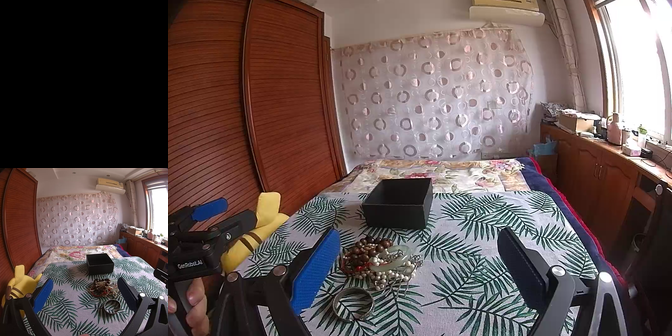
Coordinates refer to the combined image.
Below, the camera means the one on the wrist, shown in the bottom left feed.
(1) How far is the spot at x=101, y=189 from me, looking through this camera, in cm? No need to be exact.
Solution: Roughly 167 cm
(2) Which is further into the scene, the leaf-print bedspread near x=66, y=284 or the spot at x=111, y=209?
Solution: The spot at x=111, y=209
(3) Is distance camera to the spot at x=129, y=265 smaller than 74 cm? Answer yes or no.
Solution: Yes
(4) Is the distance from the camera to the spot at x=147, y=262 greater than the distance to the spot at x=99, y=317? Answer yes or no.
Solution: Yes
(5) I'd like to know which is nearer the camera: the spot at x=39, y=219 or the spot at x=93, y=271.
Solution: The spot at x=93, y=271
